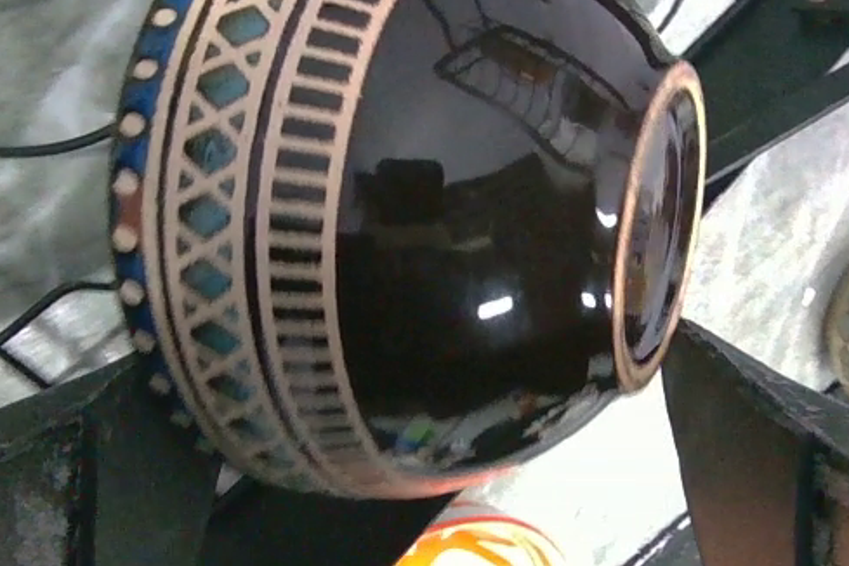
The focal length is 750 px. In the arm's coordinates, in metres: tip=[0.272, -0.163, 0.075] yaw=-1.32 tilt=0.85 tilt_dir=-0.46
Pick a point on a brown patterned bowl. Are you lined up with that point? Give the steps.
Brown patterned bowl: at (408, 165)
Where the gripper would land if it went straight down: (310, 249)
Error right in the picture ≈ -0.032 m (as if seen from straight overhead; perspective puts the point's pixel right of the landing spot)
Error up in the picture ≈ 0.041 m
Picture right, in the arm's axes = (cos(yaw), sin(yaw)) = (cos(-1.32), sin(-1.32)) = (0.248, -0.969)
Picture up, in the arm's axes = (-sin(yaw), cos(yaw)) = (0.969, 0.248)
Move = error right × picture right + error up × picture up = -0.032 × (0.248, -0.969) + 0.041 × (0.969, 0.248) = (0.032, 0.041) m
New position = tip + move = (0.272, -0.163) + (0.032, 0.041) = (0.304, -0.122) m
Distance to move = √(0.032² + 0.041²) = 0.052 m
Lined up (within 0.02 m)? 0.052 ≥ 0.02, so no
